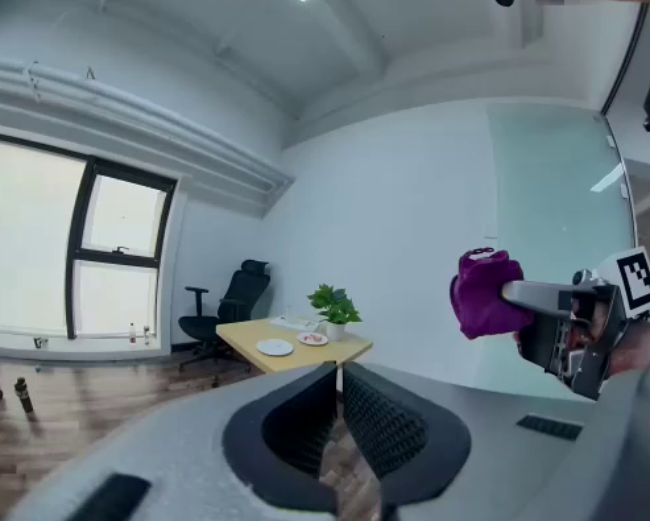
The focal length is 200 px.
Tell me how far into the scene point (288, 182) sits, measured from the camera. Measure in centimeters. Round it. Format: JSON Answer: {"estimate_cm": 225}
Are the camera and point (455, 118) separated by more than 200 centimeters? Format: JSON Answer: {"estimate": false}
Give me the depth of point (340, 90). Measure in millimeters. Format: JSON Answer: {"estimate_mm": 2120}
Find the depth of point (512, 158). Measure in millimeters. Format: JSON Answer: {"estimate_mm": 892}
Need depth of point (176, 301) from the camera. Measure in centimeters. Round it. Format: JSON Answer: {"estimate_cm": 177}
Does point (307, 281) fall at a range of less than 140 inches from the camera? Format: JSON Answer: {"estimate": true}
